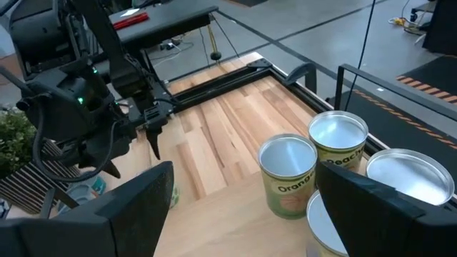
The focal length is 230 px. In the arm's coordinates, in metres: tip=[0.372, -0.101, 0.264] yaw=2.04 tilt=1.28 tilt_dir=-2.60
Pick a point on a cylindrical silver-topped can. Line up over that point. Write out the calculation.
Cylindrical silver-topped can: at (400, 168)
Going straight down, the gripper lands: below the image
Error right in the image ≈ 0.142 m
Error up in the image ≈ 0.085 m
Image right, in the arm's axes = (cos(yaw), sin(yaw)) = (cos(2.04), sin(2.04)) = (-0.452, 0.892)
Image up, in the arm's axes = (-sin(yaw), cos(yaw)) = (-0.892, -0.452)
Move = error right * image right + error up * image up = 0.142 * (-0.452, 0.892) + 0.085 * (-0.892, -0.452) = (-0.140, 0.088) m
New position = tip + move = (0.372, -0.101) + (-0.140, 0.088) = (0.232, -0.013) m
Distance to move = sqrt((-0.140)^2 + 0.088^2) = 0.165 m
Lined up already (within 0.02 m)? 0.165 >= 0.02, so no
